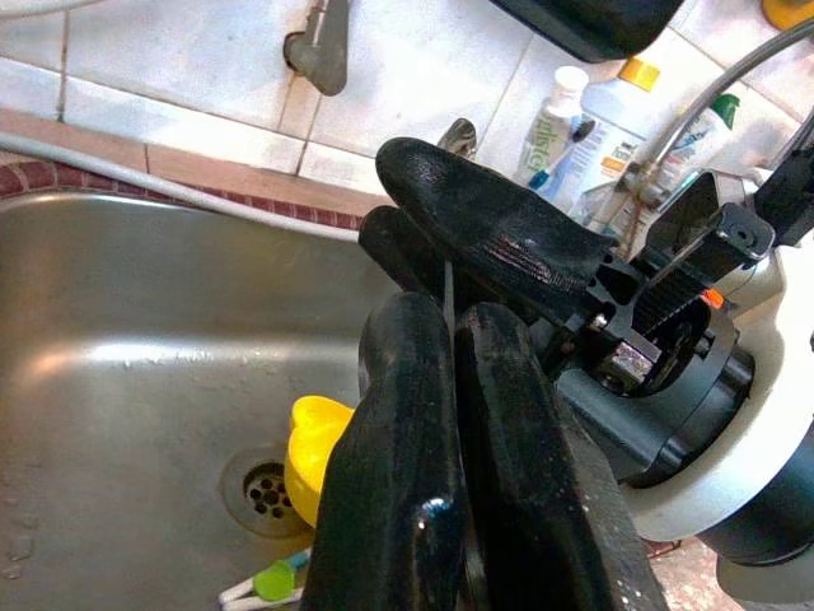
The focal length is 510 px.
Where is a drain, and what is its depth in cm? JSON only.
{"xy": [252, 483], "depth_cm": 39.3}
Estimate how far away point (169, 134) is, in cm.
41.5
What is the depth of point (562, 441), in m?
0.063
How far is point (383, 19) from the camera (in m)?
0.437
